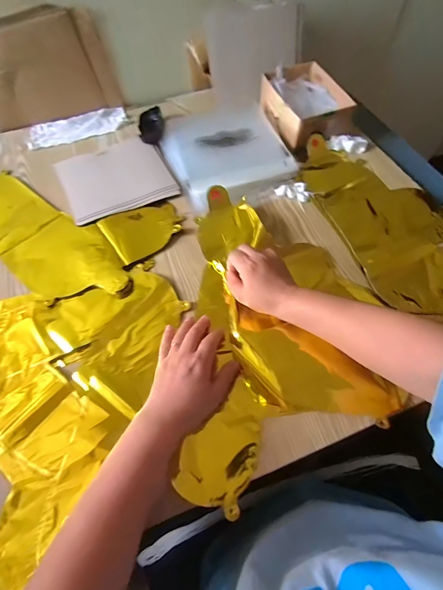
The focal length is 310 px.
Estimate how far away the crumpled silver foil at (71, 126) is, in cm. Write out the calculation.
Opposite edges: (27, 142), (128, 118)
True size ≈ 22.9 cm
Size in pixels = √((128 − 27)² + (142 − 118)²) = 104 px
Distance = focal length × true size ÷ size in pixels = 310 × 22.9 ÷ 104 = 68.3 cm
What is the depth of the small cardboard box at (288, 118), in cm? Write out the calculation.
Opposite edges: (270, 122), (345, 91)
True size ≈ 16.9 cm
Size in pixels = √((345 − 270)² + (122 − 91)²) = 81 px
Distance = focal length × true size ÷ size in pixels = 310 × 16.9 ÷ 81 = 64.7 cm
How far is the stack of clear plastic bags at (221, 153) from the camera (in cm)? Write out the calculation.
Opposite edges: (173, 176), (278, 134)
True size ≈ 22.7 cm
Size in pixels = √((278 − 173)² + (176 − 134)²) = 113 px
Distance = focal length × true size ÷ size in pixels = 310 × 22.7 ÷ 113 = 62.3 cm
